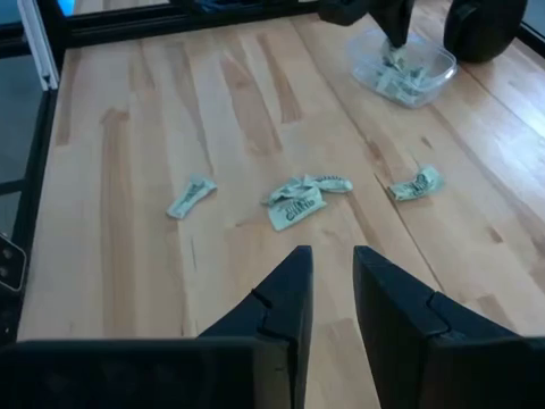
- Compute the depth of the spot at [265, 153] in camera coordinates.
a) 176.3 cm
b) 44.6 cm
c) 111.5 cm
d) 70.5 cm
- b
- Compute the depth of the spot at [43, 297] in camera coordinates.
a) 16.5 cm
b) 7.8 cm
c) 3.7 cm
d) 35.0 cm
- d
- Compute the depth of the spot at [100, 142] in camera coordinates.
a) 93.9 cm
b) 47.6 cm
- b
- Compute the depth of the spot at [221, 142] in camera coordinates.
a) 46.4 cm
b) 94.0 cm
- a
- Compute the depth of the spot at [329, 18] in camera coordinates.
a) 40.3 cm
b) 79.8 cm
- a
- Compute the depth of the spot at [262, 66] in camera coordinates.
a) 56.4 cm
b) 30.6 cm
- a
